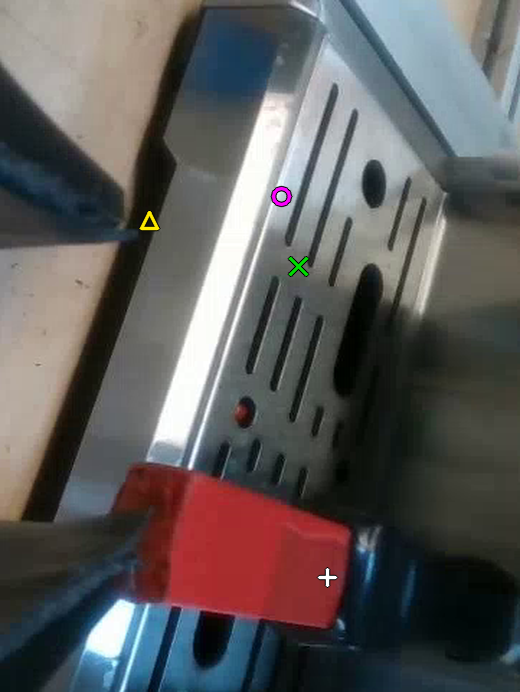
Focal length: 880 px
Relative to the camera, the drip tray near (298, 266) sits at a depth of 31.7 cm.
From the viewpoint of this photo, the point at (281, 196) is 30.7 cm away.
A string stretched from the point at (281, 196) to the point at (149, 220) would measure 5.6 cm.
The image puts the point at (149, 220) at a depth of 33.2 cm.
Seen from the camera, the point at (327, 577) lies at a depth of 16.2 cm.
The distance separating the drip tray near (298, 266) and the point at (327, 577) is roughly 17.0 cm.
